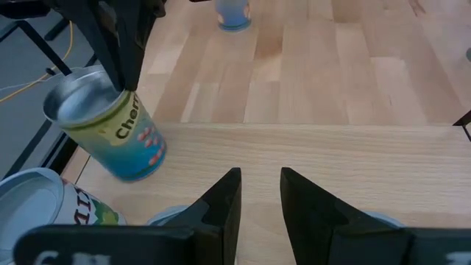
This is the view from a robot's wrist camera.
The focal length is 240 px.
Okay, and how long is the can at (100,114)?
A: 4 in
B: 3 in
A
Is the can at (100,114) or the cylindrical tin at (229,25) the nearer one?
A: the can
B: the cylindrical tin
A
